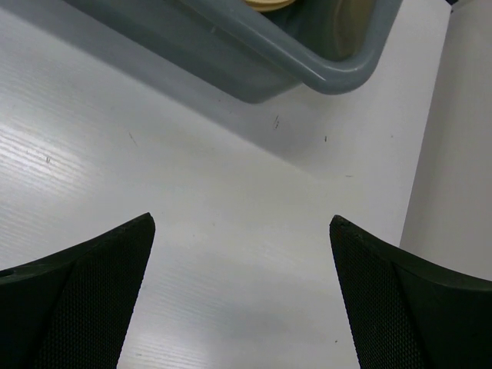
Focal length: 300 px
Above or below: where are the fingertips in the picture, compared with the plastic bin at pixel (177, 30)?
In the picture, the fingertips are below the plastic bin at pixel (177, 30).

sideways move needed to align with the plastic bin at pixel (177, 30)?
Approximately 56 mm to the left.

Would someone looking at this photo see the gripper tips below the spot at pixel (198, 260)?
No.

